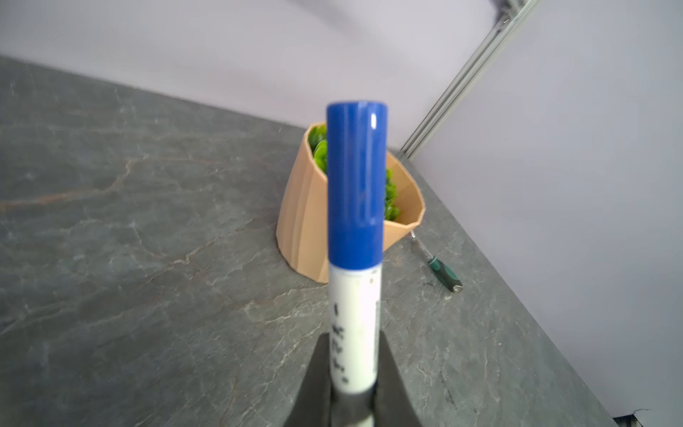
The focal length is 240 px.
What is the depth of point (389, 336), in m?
0.278
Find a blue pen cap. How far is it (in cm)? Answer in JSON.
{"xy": [356, 120], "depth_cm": 4.7}
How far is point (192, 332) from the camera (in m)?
0.184
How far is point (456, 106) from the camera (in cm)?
65.6
